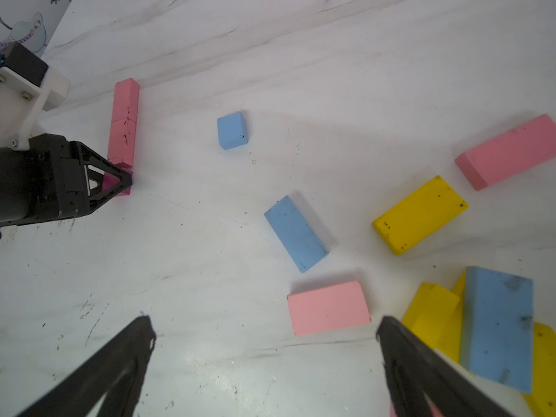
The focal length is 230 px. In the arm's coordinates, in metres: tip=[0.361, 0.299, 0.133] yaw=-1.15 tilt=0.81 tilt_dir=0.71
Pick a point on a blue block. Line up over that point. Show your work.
Blue block: pixel (306, 249)
Going straight down, the gripper lands at: (300, 306)
Offset right in the picture ≈ 0.007 m
Offset up in the picture ≈ 0.043 m
Picture right, in the arm's axes = (cos(yaw), sin(yaw)) = (cos(-1.15), sin(-1.15)) = (0.408, -0.913)
Picture up, in the arm's axes = (-sin(yaw), cos(yaw)) = (0.913, 0.408)
Move = offset right × picture right + offset up × picture up = 0.007 × (0.408, -0.913) + 0.043 × (0.913, 0.408) = (0.042, 0.011) m
New position = tip + move = (0.361, 0.299) + (0.042, 0.011) = (0.403, 0.310) m
Length of the move = √(0.042² + 0.011²) = 0.043 m
Already lined up (within 0.02 m)? 0.043 ≥ 0.02, so no
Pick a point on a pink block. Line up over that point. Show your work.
Pink block: pixel (332, 307)
Going straight down, the gripper lands at: (300, 306)
Offset right in the picture ≈ 0.024 m
Offset up in the picture ≈ 0.000 m
Picture right, in the arm's axes = (cos(yaw), sin(yaw)) = (cos(-1.15), sin(-1.15)) = (0.408, -0.913)
Picture up, in the arm's axes = (-sin(yaw), cos(yaw)) = (0.913, 0.408)
Move = offset right × picture right + offset up × picture up = 0.024 × (0.408, -0.913) + 0.000 × (0.913, 0.408) = (0.010, -0.022) m
New position = tip + move = (0.361, 0.299) + (0.010, -0.022) = (0.371, 0.277) m
Length of the move = √(0.010² + (-0.022)²) = 0.024 m
Already lined up (within 0.02 m)? 0.024 ≥ 0.02, so no
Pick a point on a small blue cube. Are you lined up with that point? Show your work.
Small blue cube: pixel (232, 135)
Going straight down, the gripper lands at: (300, 306)
Offset right in the picture ≈ -0.067 m
Offset up in the picture ≈ 0.157 m
Picture right, in the arm's axes = (cos(yaw), sin(yaw)) = (cos(-1.15), sin(-1.15)) = (0.408, -0.913)
Picture up, in the arm's axes = (-sin(yaw), cos(yaw)) = (0.913, 0.408)
Move = offset right × picture right + offset up × picture up = -0.067 × (0.408, -0.913) + 0.157 × (0.913, 0.408) = (0.116, 0.125) m
New position = tip + move = (0.361, 0.299) + (0.116, 0.125) = (0.477, 0.424) m
Length of the move = √(0.116² + 0.125²) = 0.171 m
Lined up (within 0.02 m)? 0.171 ≥ 0.02, so no
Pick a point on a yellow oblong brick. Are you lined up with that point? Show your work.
Yellow oblong brick: pixel (434, 204)
Going straight down, the gripper lands at: (300, 306)
Offset right in the picture ≈ 0.106 m
Offset up in the picture ≈ 0.072 m
Picture right, in the arm's axes = (cos(yaw), sin(yaw)) = (cos(-1.15), sin(-1.15)) = (0.408, -0.913)
Picture up, in the arm's axes = (-sin(yaw), cos(yaw)) = (0.913, 0.408)
Move = offset right × picture right + offset up × picture up = 0.106 × (0.408, -0.913) + 0.072 × (0.913, 0.408) = (0.109, -0.067) m
New position = tip + move = (0.361, 0.299) + (0.109, -0.067) = (0.470, 0.232) m
Length of the move = √(0.109² + (-0.067)²) = 0.128 m
Lined up (within 0.02 m)? 0.128 ≥ 0.02, so no
